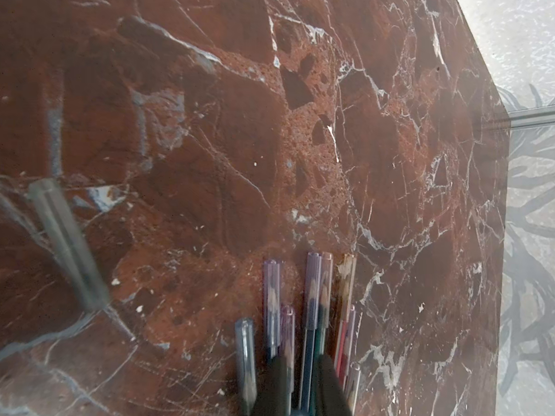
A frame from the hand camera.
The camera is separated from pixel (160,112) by 14.2 cm.
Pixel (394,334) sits 29.6 cm from the camera.
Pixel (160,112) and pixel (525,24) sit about 61.1 cm from each other.
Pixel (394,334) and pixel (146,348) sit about 23.7 cm from each other.
